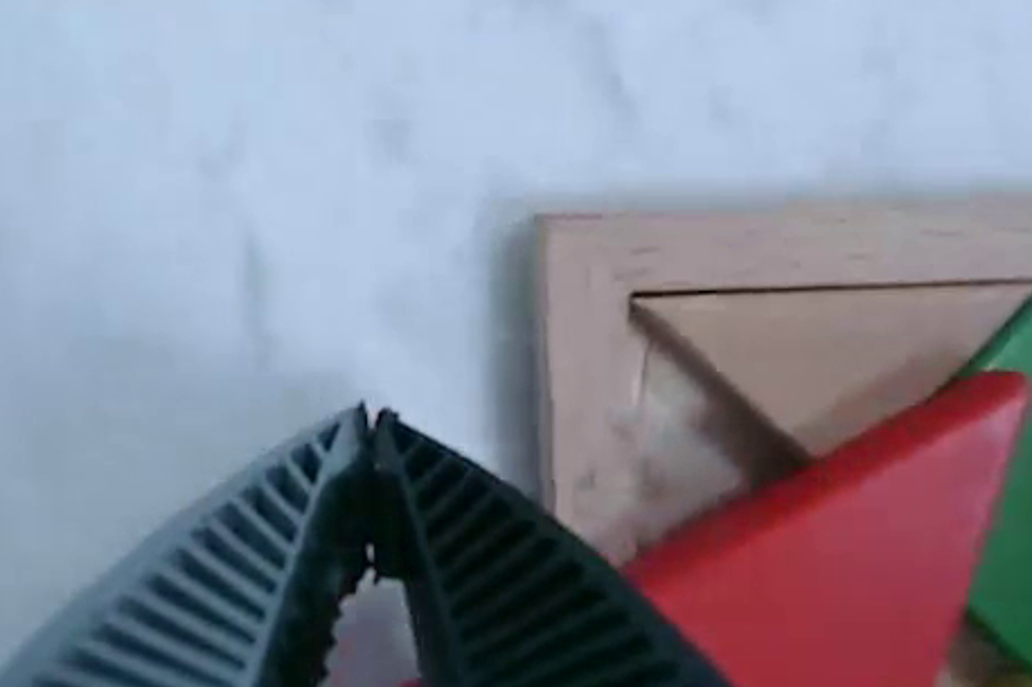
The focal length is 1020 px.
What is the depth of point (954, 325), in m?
0.119
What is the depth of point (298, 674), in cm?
9.4
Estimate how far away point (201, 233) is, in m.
0.123
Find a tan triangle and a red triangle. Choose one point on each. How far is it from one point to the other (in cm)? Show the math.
Tan triangle: pixel (825, 363), depth ≈ 11.8 cm
Red triangle: pixel (821, 589), depth ≈ 11.2 cm
Gap across the image ≈ 2.4 cm
Depth gap = 11.8 - 11.2 = 0.6 cm
Straight-line distance = √(gap across the image² + depth gap²) = √(2.4² + 0.6²) = 2.5 cm
